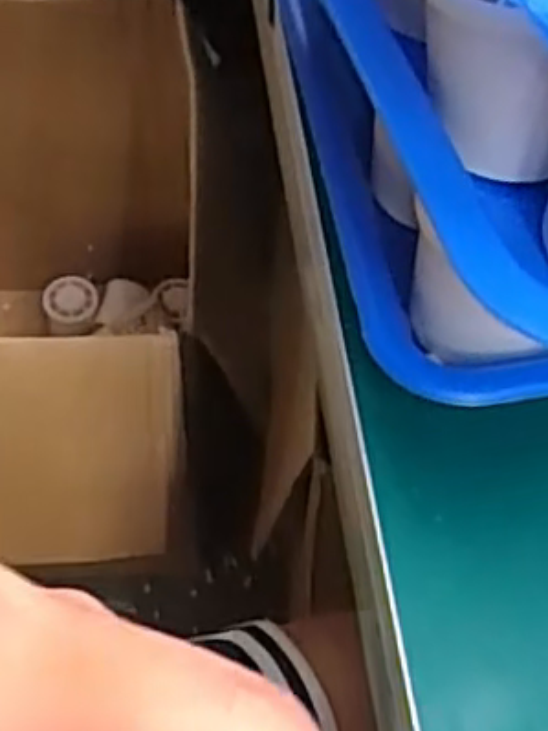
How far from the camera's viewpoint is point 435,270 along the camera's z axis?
32.0cm

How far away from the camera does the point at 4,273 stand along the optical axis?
3.983 feet

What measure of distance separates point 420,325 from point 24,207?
877mm

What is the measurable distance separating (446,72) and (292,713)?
0.617ft

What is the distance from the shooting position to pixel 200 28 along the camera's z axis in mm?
1219

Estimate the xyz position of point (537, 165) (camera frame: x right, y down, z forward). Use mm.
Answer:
(71, -54, 287)

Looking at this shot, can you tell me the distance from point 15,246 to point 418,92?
0.94 meters

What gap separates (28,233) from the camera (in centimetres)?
116.9

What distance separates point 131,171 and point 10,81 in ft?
0.49

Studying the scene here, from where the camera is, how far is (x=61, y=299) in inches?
46.61

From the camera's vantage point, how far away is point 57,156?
1074 mm

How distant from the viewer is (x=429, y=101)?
294 mm

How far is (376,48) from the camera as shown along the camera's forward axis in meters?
0.32

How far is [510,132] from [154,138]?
793 millimetres

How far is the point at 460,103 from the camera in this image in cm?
28.5

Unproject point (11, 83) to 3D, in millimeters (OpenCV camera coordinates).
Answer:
(-239, -259, 992)

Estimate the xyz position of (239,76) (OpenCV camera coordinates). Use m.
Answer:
(-0.041, -0.346, 1.284)
